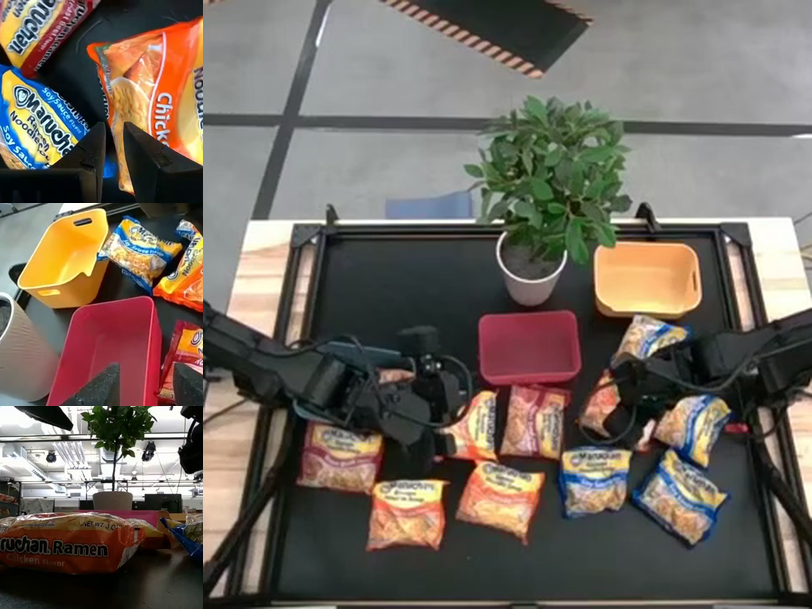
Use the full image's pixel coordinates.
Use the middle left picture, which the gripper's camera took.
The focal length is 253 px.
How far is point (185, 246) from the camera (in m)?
0.464
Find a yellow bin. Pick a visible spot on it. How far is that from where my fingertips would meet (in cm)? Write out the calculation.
Where the fingertips would meet: at (147, 373), depth: about 11.0 cm
Yellow bin: at (64, 257), depth: about 57.5 cm
Ahead = object depth - fingertip depth = 57.5 - 11.0 = 46.5 cm
Right of the fingertips: about -14.8 cm
Down from the fingertips: about -18.4 cm
Total distance = sqrt(ahead^2 + right^2 + down^2) = sqrt(46.5^2 + (-14.8)^2 + (-18.4)^2) = 52.2 cm
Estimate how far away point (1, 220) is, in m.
3.456
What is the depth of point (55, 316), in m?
0.502
